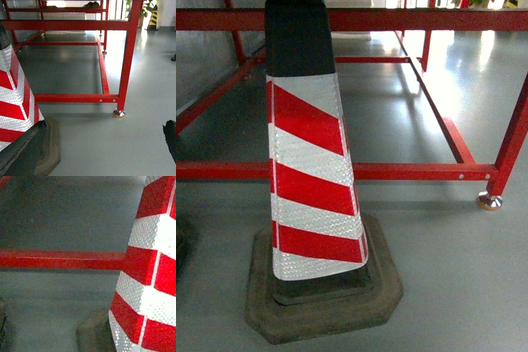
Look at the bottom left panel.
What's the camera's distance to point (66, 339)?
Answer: 816 mm
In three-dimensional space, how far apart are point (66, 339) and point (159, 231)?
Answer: 459 mm
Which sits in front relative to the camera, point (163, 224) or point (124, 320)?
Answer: point (163, 224)
